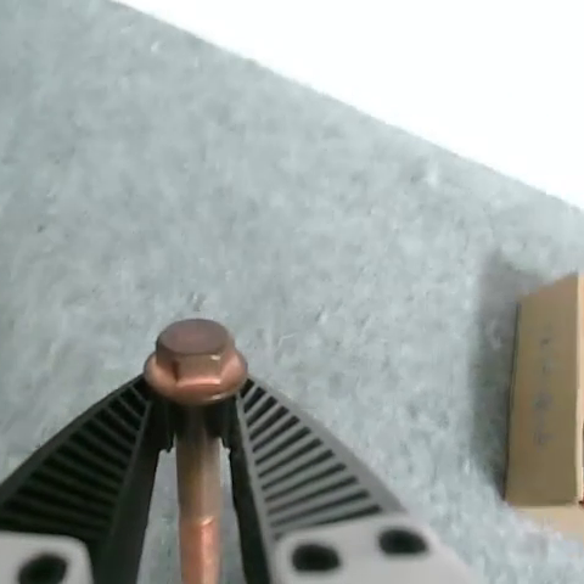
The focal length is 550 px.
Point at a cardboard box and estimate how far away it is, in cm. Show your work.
Pixel: (556, 403)
Edge pixels: (554, 281), (554, 527)
Span in the image = 527 − 281 = 246 px
Real span ≈ 15.9 cm
Depth = focal length × real span / span in the image = 550 × 15.9 / 246 = 35.5 cm
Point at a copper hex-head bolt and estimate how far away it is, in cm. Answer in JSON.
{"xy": [194, 360], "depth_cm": 11.1}
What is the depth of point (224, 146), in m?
0.379
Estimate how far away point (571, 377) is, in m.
0.331
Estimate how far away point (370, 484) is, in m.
0.087
